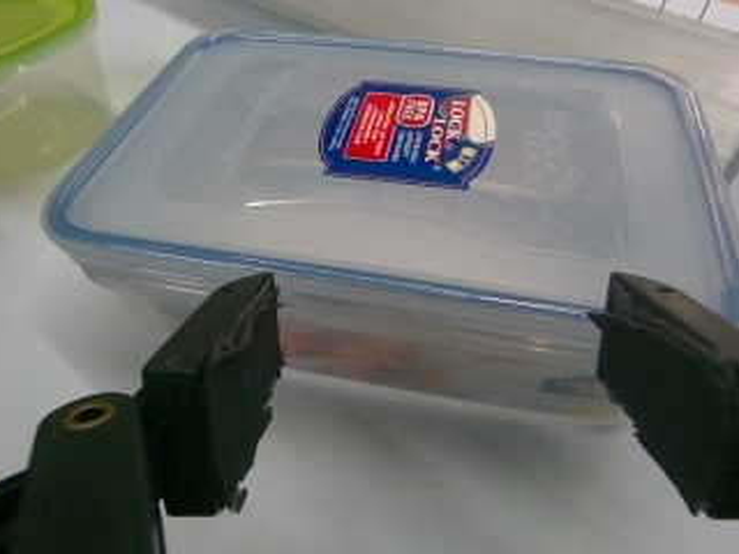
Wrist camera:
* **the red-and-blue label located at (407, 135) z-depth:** 0.158 meters.
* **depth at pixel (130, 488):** 0.052 meters.
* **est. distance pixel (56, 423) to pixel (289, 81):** 0.150 meters.
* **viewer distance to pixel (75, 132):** 0.267 meters.
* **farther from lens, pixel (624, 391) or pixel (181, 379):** Pixel (624, 391).
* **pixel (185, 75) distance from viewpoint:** 0.191 meters.
